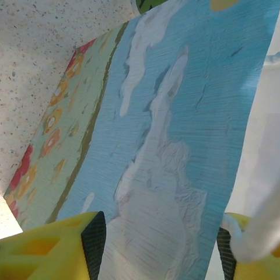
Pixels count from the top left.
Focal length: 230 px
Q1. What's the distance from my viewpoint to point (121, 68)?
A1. Approx. 6.9 inches

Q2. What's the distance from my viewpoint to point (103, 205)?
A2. Approx. 5.1 inches

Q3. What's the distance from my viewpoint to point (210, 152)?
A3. Approx. 3.5 inches

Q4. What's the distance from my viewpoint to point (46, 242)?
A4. Approx. 2.9 inches

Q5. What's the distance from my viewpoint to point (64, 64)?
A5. Approx. 12.0 inches

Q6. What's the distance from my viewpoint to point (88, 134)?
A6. Approx. 7.0 inches

